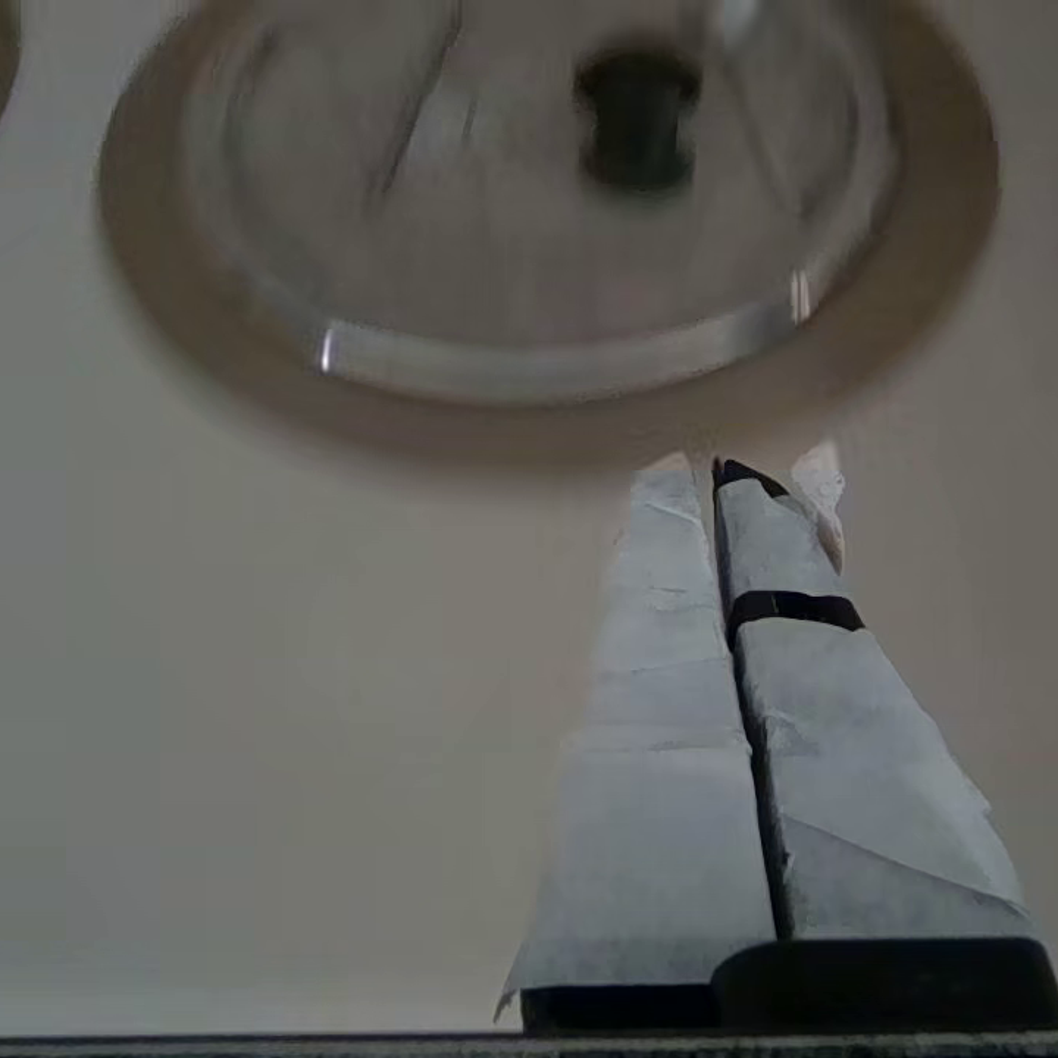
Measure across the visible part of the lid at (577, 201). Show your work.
Real span ~ 22.9 cm
Edge pixels: (193, 201), (883, 201)
Apparent span = 883 - 193 = 690 px
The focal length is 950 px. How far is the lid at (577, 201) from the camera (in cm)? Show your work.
Distance = focal length * real span / apparent span = 950 * 22.9 / 690 = 31.5 cm
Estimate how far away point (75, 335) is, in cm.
29.3
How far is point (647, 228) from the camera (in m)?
0.310
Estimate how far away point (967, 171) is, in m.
0.323
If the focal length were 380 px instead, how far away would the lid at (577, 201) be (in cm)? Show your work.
Distance = focal length * real span / apparent span = 380 * 22.9 / 690 = 12.6 cm
